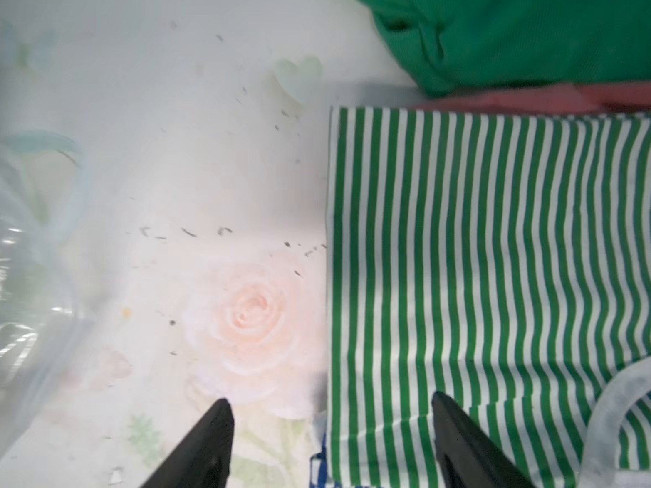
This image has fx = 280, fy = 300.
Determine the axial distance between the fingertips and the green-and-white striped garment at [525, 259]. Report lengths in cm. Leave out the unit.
8.3
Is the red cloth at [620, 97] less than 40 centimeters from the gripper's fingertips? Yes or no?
yes
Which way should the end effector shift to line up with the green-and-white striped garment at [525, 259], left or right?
right
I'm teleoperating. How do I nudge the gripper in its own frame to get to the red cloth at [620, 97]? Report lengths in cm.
right by 18.2, up by 8.8, forward by 13.6
